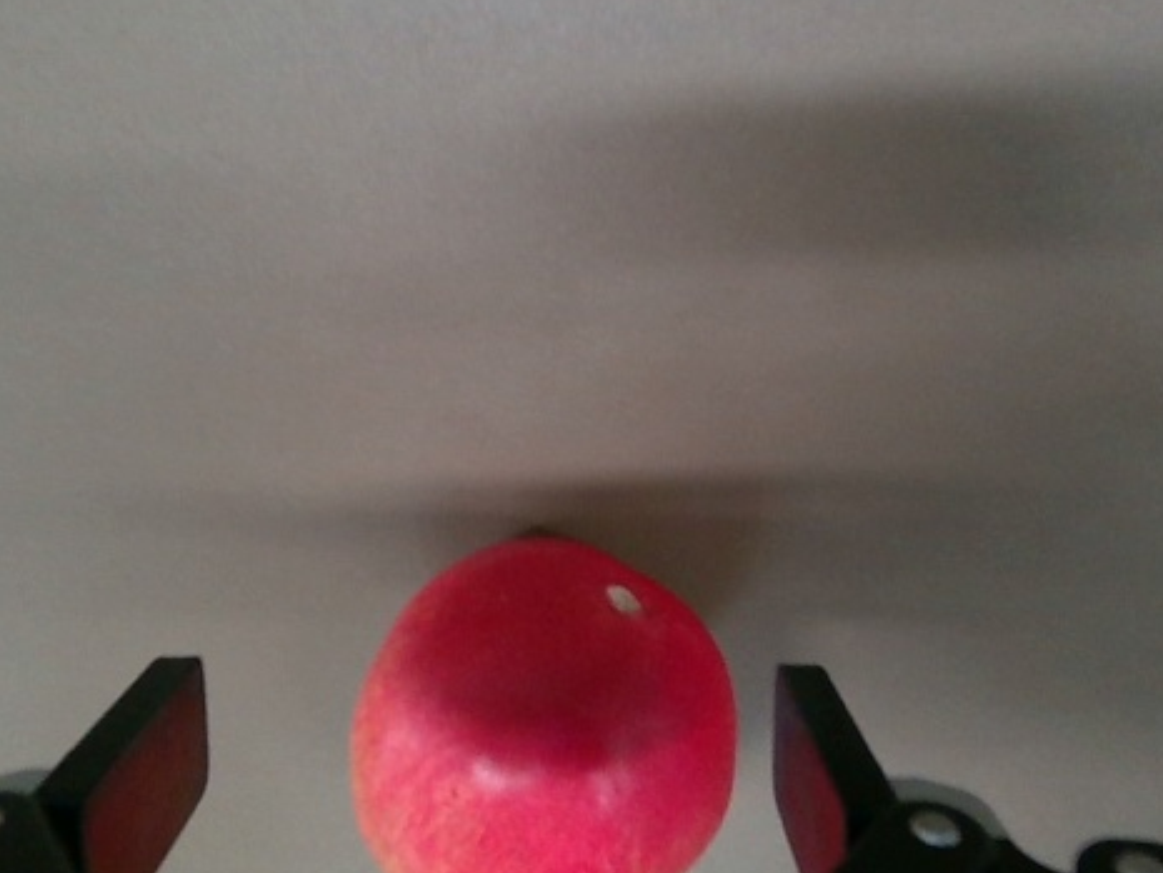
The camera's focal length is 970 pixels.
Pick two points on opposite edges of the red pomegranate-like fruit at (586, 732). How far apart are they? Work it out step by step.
True span ≈ 7.4 cm
Endpoints: (353, 732), (736, 732)
Span in pixels = 736 - 353 = 383 px
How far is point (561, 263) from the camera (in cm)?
20.5
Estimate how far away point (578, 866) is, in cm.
17.0
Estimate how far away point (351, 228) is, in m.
0.21
